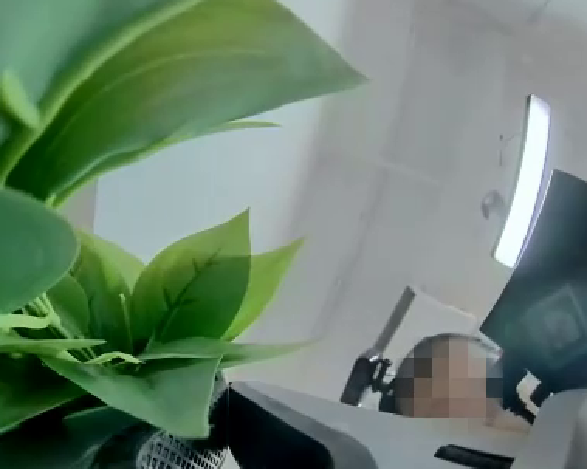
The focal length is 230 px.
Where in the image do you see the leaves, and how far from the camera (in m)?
(171, 291), 0.099 m

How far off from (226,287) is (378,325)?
82.55 inches

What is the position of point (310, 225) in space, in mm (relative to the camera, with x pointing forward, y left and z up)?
(1924, -136, 74)

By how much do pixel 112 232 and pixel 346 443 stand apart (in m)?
0.34

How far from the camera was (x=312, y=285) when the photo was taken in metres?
1.96

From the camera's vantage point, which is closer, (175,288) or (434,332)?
(175,288)

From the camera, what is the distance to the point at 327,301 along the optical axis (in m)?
1.95

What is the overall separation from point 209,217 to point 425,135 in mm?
1862

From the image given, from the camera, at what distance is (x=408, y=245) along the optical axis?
185.8cm

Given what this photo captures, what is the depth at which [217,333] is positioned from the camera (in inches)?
3.97

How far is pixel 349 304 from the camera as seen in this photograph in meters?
1.93

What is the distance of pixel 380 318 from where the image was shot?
191.5 centimetres

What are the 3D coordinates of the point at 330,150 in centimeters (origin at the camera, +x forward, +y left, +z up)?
(184.3, -29.6, 63.8)

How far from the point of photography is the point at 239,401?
7.8cm

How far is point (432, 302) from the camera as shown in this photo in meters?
1.50

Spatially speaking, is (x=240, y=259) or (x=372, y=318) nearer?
(x=240, y=259)

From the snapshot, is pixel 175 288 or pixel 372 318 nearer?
pixel 175 288

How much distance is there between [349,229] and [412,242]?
20.00 inches
